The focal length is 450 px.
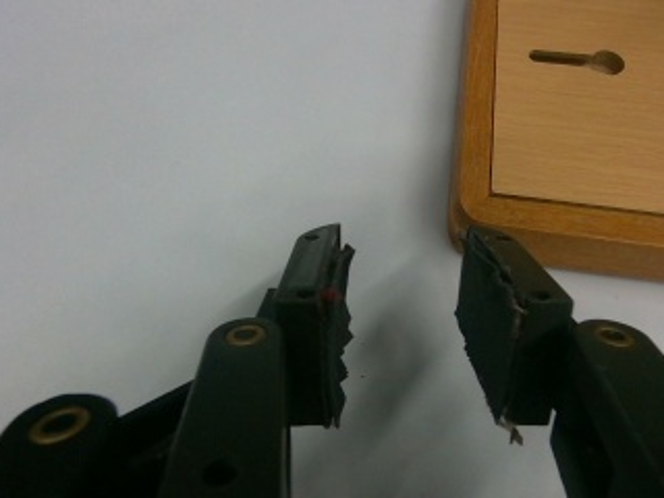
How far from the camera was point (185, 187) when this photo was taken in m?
0.149

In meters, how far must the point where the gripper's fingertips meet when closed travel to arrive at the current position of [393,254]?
0.022

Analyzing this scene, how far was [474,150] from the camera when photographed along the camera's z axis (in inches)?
4.71

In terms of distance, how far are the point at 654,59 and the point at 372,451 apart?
140 mm

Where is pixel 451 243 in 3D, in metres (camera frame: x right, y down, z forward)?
(0.036, -0.002, 0.132)

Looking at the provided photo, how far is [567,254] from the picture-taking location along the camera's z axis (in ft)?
0.379

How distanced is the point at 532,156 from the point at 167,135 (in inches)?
4.70

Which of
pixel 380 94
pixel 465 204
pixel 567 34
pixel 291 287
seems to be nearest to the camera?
pixel 291 287

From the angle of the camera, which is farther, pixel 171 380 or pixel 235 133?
pixel 235 133

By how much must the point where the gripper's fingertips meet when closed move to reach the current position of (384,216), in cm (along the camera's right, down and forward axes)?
(-0.1, -1.2, 2.7)

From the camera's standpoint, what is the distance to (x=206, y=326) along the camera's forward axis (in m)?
0.128

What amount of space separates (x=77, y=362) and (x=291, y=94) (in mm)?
109

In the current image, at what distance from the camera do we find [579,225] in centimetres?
10.8

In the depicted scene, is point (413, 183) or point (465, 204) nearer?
point (465, 204)

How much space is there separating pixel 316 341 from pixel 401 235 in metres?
0.068

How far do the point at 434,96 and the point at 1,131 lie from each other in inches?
6.11

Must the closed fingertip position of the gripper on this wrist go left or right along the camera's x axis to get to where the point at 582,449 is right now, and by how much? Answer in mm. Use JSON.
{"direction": "right", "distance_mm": 19}

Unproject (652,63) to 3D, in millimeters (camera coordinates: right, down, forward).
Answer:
(97, -56, 129)

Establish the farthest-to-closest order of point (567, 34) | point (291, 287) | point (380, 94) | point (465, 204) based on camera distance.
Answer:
point (380, 94), point (567, 34), point (465, 204), point (291, 287)

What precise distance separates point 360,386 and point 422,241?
0.150 feet

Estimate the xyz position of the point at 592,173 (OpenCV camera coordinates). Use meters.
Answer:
(0.069, -0.020, 0.114)

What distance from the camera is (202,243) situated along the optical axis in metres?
0.140

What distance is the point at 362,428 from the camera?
11.2 centimetres

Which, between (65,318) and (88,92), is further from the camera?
(88,92)

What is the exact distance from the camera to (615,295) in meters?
0.120

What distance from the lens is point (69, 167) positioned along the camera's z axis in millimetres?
158

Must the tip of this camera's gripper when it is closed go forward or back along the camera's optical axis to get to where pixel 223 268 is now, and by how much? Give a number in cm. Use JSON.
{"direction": "forward", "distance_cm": 2.4}
